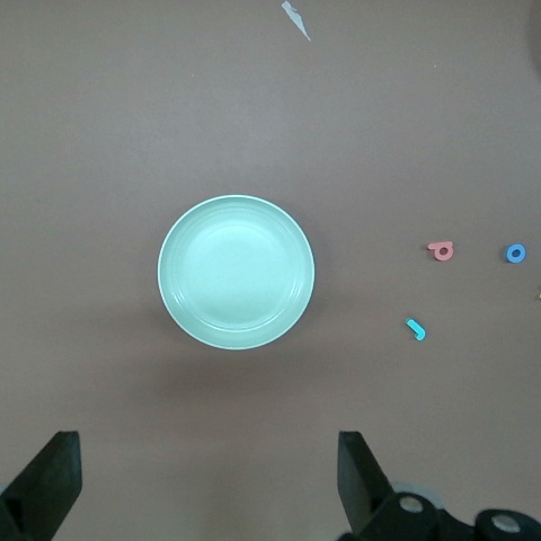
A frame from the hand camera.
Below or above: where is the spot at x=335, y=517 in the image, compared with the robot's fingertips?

below

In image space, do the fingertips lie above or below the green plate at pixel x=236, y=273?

below

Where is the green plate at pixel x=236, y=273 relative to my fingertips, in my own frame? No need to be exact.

7 mm to the right, 29 mm up, 413 mm forward

